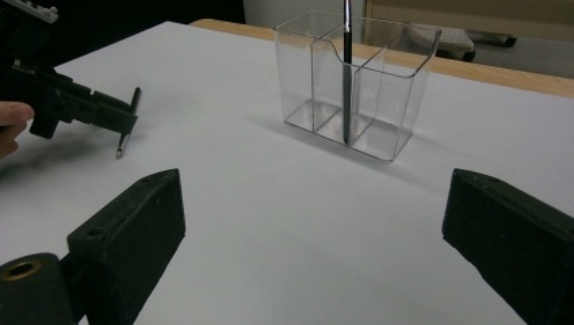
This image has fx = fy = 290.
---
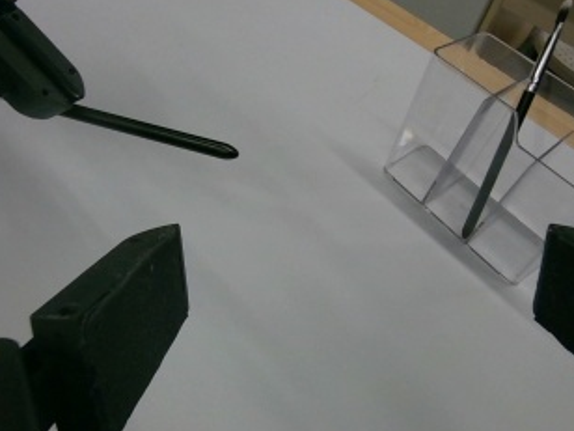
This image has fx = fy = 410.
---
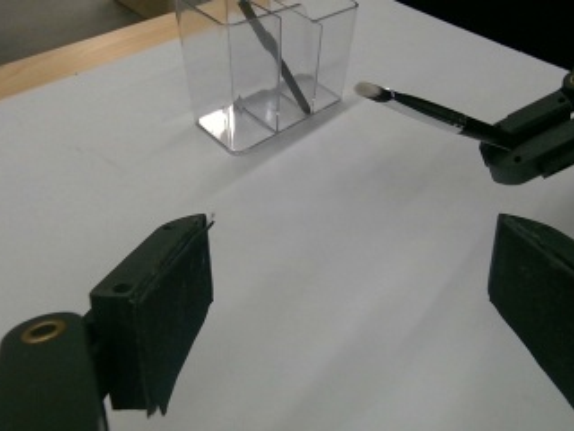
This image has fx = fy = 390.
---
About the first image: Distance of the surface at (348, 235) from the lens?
Roughly 21.6cm.
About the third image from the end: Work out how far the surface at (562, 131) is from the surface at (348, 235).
Roughly 24.5cm.
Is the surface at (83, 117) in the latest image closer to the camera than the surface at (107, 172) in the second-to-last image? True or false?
False.
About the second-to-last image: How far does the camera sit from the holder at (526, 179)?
Roughly 21.4cm.
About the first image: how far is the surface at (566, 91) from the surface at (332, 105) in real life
Roughly 31.7cm.
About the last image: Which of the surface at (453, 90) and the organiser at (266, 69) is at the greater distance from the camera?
The surface at (453, 90).
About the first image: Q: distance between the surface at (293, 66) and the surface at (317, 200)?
Roughly 12.3cm.
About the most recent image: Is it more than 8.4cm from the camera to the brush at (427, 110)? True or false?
True.
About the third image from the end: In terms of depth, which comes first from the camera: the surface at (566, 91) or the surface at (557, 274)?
The surface at (557, 274).
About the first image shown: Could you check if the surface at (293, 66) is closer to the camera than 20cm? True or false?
False.
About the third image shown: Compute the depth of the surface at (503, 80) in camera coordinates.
Roughly 40.3cm.
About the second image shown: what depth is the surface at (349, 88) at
Roughly 36.4cm.
